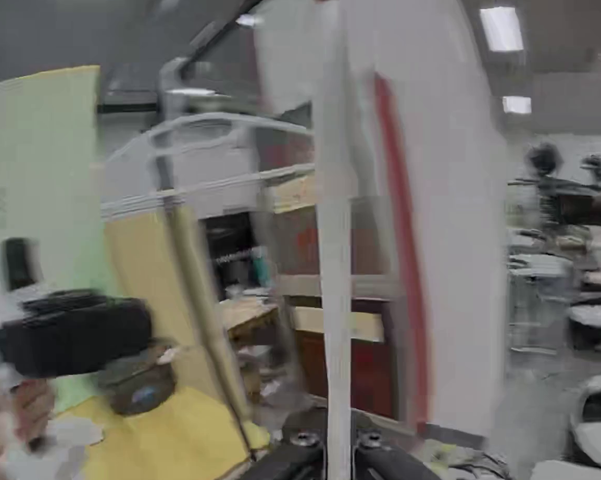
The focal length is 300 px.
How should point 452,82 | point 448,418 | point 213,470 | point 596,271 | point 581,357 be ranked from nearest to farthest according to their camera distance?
point 213,470
point 452,82
point 448,418
point 581,357
point 596,271

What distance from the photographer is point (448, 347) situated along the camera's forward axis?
1076 millimetres

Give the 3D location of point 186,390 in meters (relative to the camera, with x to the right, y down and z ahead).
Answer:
(-0.415, 0.504, 0.896)

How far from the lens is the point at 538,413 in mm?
1051

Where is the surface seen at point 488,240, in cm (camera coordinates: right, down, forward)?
(68.5, -2.4, 94.5)

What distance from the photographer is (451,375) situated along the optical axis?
1.073 m

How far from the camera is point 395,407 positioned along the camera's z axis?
108.0 centimetres

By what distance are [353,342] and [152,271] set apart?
93.0cm

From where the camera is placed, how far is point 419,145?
106.9 centimetres

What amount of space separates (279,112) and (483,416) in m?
1.658

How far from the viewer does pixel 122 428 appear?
0.693 m

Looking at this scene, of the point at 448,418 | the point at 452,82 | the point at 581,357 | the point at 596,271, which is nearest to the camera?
the point at 452,82

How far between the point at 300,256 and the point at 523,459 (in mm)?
1432

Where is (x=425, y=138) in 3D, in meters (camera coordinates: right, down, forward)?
(0.466, -0.412, 1.050)

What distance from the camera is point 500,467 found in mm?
805

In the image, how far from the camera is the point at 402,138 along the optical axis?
107.8 centimetres

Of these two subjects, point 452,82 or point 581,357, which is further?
point 581,357

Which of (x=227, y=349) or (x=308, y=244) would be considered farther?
(x=227, y=349)

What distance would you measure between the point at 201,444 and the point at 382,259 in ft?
2.704

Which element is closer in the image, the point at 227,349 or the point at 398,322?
the point at 398,322

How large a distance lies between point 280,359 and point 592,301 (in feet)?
8.880

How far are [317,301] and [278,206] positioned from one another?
0.456m

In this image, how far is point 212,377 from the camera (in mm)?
1320
